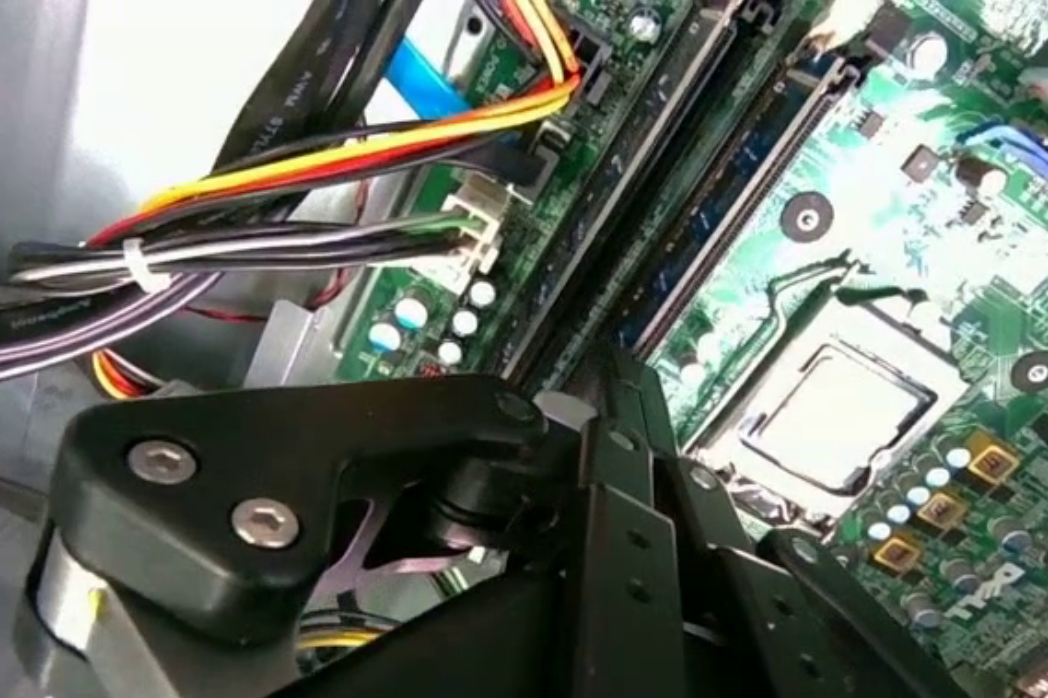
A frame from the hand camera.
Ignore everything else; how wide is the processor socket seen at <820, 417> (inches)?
approx. 2.2 in
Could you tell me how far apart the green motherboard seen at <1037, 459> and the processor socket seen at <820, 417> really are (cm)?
approx. 6.5 cm
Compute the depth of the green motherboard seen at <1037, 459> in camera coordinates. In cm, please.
approx. 19.8 cm
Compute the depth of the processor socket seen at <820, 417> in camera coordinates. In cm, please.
approx. 18.9 cm
